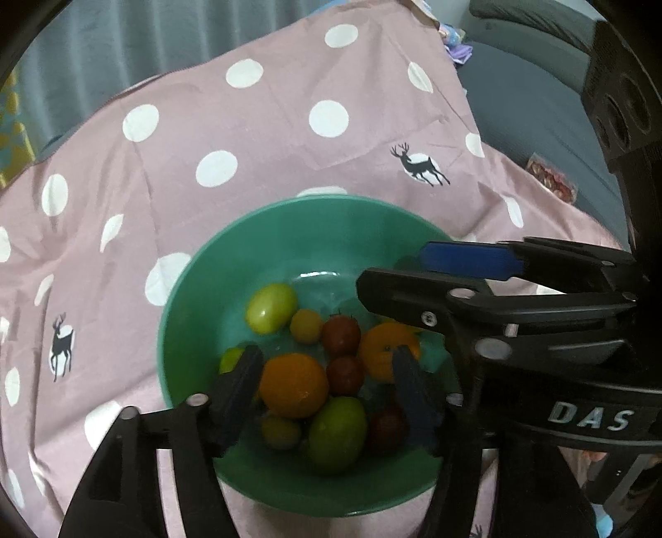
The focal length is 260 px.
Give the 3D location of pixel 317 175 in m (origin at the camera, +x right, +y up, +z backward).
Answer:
(-0.017, 0.155, -0.347)

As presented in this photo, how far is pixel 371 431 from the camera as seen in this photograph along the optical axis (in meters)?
0.144

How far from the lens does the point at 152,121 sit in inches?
11.18

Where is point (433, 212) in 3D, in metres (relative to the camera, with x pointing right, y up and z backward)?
(0.139, 0.093, -0.309)

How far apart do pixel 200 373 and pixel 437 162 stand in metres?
0.444

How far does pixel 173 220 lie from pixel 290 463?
31.7 centimetres

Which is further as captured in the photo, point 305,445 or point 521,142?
point 521,142

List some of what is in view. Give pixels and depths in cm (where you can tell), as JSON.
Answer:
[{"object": "small red packet", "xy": [552, 178]}, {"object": "green bowl", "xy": [182, 298], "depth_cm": 14.6}, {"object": "pink cloth", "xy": [257, 137], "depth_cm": 35.4}, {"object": "grey sofa", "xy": [538, 104]}, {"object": "orange", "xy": [294, 385], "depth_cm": 14.6}]

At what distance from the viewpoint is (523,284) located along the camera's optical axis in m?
0.241

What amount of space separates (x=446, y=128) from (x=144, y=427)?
1.733 feet

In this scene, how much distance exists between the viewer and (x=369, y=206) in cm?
19.0

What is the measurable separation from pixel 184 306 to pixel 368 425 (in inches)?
5.65

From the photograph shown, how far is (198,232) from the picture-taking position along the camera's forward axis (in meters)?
0.281

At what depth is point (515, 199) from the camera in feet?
1.235

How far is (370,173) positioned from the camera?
0.354 m

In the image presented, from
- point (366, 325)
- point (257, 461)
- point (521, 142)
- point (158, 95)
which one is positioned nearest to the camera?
point (257, 461)

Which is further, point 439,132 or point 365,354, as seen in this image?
point 439,132

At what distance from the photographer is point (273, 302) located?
19.0 cm
